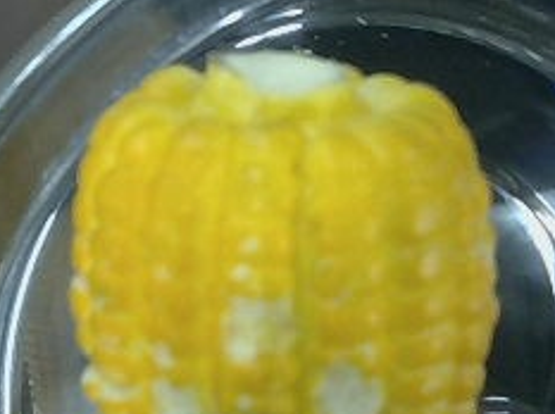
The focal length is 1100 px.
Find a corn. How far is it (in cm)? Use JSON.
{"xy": [284, 308], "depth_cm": 12.4}
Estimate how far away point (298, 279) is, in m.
0.125
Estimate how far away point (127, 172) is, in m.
0.133
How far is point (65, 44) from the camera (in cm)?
18.4
